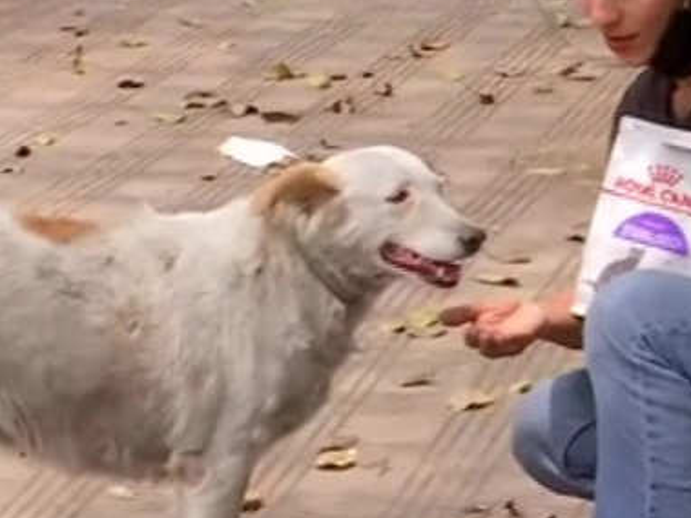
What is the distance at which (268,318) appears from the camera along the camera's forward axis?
16.3 ft

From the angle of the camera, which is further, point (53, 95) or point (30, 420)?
point (53, 95)

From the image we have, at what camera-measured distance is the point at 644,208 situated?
189 inches

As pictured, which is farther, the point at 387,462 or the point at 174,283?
the point at 387,462

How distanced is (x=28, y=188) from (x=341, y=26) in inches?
109

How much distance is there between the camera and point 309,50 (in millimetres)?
10529

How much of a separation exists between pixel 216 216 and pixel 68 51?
5.60 meters

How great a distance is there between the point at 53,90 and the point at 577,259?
9.30 feet

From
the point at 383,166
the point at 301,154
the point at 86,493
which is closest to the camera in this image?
the point at 383,166

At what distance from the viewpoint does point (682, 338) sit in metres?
4.55

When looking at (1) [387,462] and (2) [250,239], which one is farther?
(1) [387,462]

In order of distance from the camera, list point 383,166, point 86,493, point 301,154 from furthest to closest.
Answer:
point 301,154
point 86,493
point 383,166

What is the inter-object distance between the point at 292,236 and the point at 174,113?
456cm

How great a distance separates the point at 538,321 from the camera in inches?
190

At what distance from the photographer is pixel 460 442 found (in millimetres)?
6247

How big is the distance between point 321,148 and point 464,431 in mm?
2687

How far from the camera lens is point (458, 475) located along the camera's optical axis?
6040mm

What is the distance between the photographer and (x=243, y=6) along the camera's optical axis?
1144 cm

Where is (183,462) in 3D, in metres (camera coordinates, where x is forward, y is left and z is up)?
(4.99, 0.27, -0.33)

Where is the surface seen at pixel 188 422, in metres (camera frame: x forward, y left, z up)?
(4.96, 0.26, -0.27)

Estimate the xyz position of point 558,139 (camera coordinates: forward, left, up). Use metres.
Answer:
(9.03, -0.64, 0.36)

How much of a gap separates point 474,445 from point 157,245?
1377 millimetres

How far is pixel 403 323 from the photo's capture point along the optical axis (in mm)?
7090
